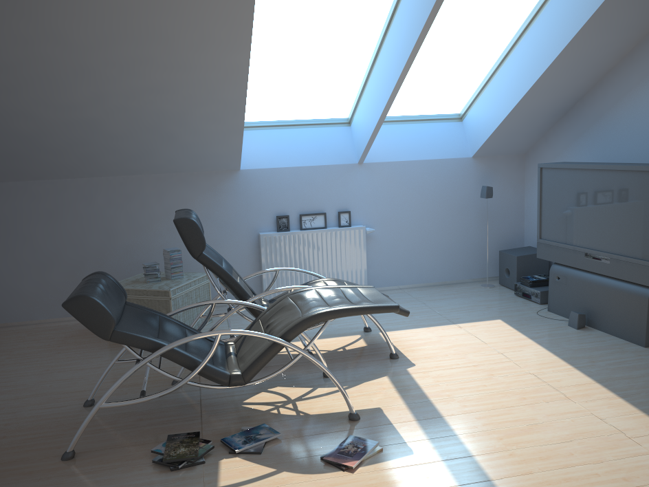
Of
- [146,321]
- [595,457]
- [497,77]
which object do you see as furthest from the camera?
[497,77]

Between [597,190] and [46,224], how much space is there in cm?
536

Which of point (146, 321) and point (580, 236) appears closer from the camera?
point (146, 321)

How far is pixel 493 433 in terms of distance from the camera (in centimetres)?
360

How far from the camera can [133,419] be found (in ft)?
13.1

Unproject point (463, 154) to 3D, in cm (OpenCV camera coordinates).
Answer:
(163, -105, 718)

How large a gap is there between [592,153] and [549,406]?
3169 millimetres

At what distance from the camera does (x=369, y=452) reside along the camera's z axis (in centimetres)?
340

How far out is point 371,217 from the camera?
23.1 ft

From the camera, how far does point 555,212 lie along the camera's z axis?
591 centimetres

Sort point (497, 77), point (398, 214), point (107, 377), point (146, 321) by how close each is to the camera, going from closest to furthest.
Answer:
1. point (146, 321)
2. point (107, 377)
3. point (497, 77)
4. point (398, 214)

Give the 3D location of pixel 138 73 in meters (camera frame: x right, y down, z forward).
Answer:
(-1.46, -1.34, 4.78)

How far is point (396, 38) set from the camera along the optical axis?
211 inches

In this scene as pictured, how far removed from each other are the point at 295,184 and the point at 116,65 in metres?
2.58

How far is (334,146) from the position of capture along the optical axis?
6940 mm

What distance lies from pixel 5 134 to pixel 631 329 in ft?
18.3

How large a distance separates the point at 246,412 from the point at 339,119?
403cm

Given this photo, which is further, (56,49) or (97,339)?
(97,339)

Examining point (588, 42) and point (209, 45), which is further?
point (588, 42)

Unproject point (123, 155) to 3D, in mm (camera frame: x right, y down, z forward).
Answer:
(-1977, -868, 5970)

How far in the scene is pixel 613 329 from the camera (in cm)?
523

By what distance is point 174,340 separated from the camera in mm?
3912

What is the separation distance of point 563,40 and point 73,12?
3956 mm
